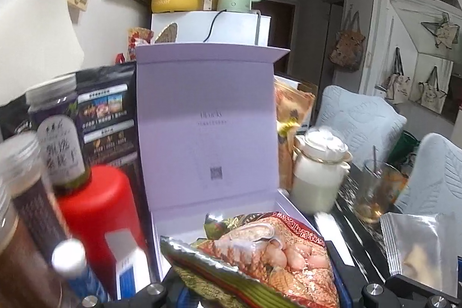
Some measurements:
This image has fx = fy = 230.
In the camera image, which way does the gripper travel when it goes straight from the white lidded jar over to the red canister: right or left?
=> left
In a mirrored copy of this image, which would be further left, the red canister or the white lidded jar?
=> the white lidded jar
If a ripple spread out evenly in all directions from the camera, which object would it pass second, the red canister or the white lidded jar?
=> the white lidded jar
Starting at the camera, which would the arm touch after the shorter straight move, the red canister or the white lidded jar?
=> the red canister
